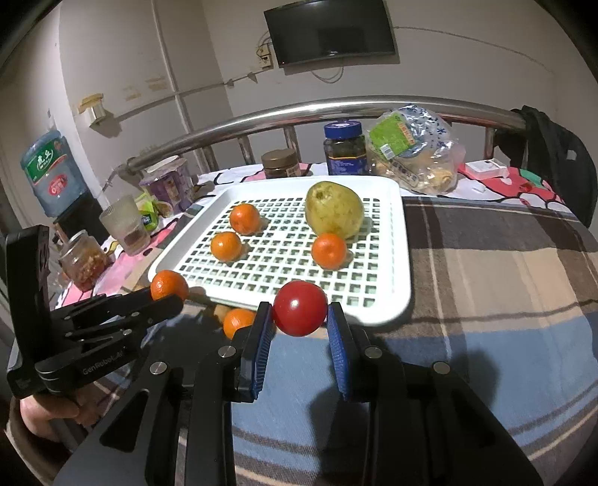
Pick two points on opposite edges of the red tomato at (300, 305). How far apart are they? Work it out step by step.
True span ≈ 3.1 cm
Endpoints: (300, 280), (300, 336)
Span in pixels = 336 - 280 = 56 px
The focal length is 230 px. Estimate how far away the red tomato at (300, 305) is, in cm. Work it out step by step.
Depth = focal length · true span / span in pixels = 230 · 3.1 / 56 = 12.7 cm
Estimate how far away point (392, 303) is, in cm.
17.1
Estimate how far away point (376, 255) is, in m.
0.250
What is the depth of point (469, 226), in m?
0.258
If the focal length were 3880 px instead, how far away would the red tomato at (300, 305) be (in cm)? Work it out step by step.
Depth = focal length · true span / span in pixels = 3880 · 3.1 / 56 = 214.8 cm
